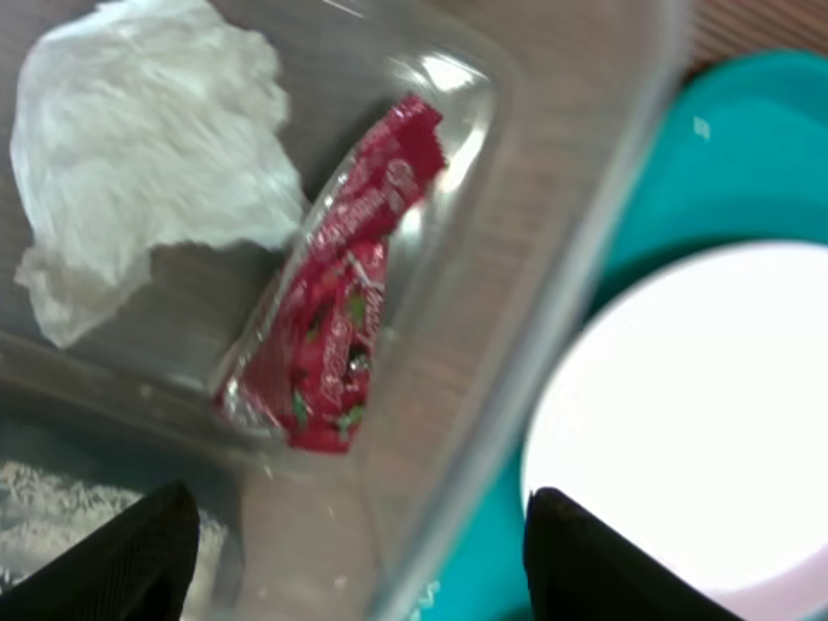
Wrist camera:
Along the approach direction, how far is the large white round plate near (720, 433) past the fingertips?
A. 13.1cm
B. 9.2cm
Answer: A.
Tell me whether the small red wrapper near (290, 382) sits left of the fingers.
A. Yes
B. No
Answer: A.
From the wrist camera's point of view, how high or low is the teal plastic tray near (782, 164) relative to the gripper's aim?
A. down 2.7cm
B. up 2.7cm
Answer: B.
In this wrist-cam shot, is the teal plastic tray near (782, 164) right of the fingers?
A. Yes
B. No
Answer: A.
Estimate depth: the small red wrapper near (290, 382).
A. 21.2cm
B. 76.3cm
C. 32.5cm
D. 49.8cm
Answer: A.
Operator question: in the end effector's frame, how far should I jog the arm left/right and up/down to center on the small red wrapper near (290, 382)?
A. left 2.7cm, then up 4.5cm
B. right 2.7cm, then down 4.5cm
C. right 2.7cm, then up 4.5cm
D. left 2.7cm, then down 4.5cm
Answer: D.
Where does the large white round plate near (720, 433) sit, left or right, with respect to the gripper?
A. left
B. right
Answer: B.
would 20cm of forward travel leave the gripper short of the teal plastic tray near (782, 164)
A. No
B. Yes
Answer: A.
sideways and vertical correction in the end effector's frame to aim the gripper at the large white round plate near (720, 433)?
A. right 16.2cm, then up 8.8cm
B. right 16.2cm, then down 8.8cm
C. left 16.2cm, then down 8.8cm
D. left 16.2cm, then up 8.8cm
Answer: B.
